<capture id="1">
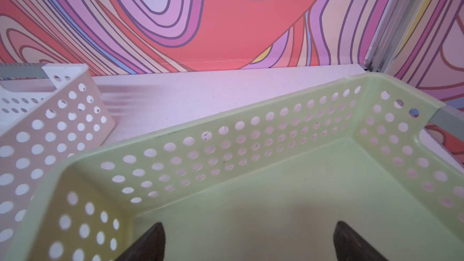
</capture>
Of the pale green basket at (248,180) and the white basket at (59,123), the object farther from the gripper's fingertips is the white basket.
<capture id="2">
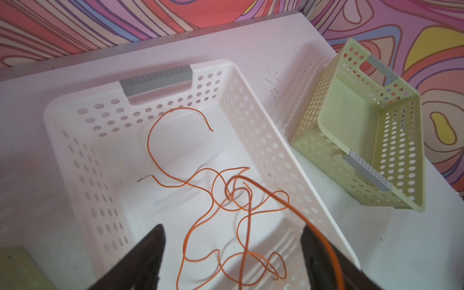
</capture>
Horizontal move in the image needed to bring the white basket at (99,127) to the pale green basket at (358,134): right.
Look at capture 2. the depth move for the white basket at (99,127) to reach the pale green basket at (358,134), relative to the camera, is farther
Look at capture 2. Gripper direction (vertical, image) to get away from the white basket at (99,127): down.
